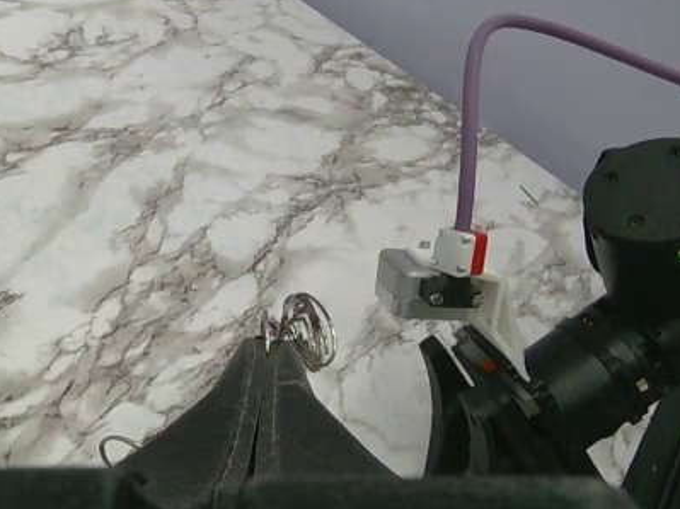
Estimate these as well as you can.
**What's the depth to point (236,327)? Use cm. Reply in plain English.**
About 46.2 cm from the camera.

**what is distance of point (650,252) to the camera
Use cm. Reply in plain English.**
Depth: 27.3 cm.

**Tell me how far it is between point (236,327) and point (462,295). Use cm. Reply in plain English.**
Around 20.7 cm.

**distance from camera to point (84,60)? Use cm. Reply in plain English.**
It's 61.8 cm away.

